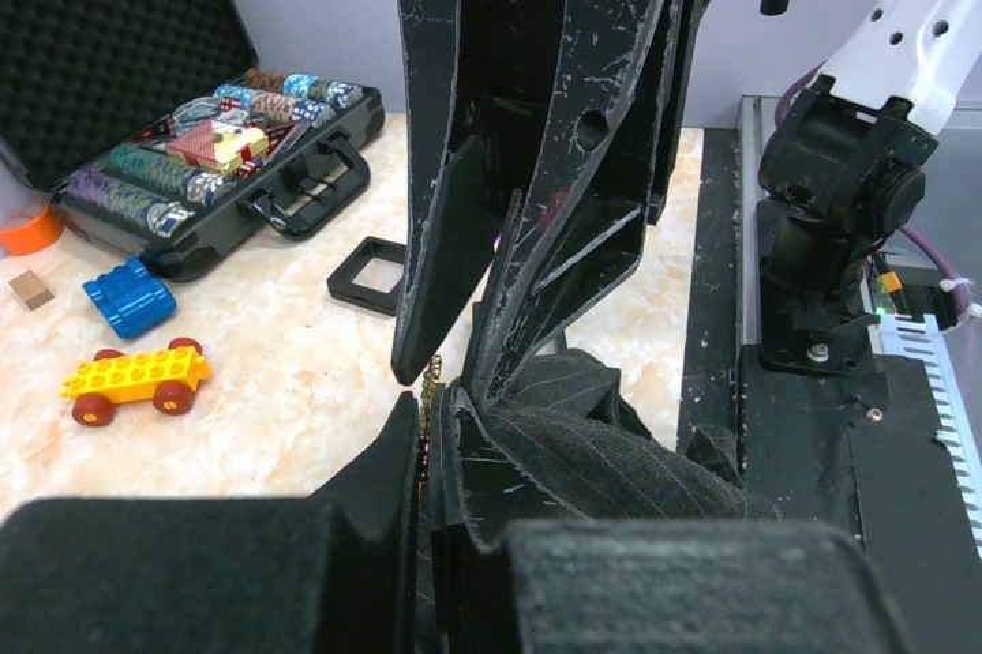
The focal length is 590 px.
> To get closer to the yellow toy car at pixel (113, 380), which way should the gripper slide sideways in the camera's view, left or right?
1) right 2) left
2
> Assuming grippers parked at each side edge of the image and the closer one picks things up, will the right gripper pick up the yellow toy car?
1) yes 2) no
2
